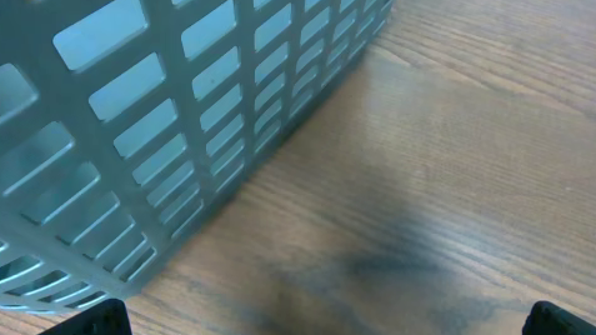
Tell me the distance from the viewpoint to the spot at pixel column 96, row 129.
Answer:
132 mm
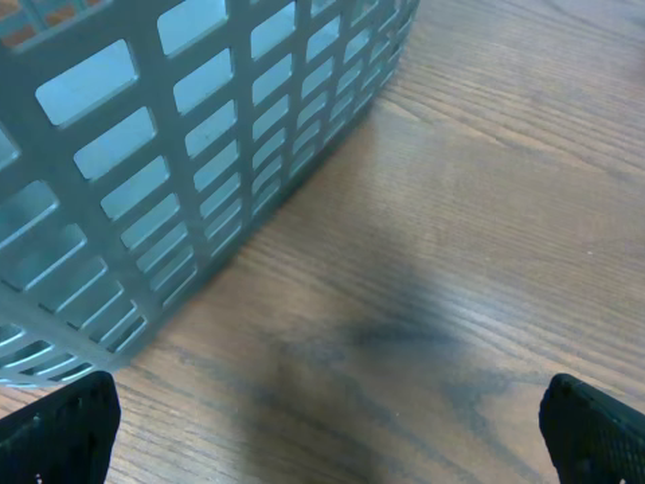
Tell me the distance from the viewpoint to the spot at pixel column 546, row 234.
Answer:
314 mm
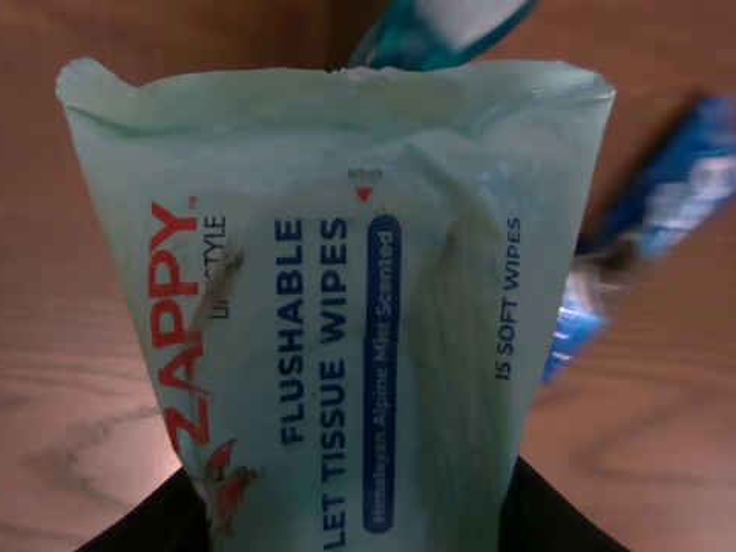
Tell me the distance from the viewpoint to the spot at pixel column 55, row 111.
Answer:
226 mm
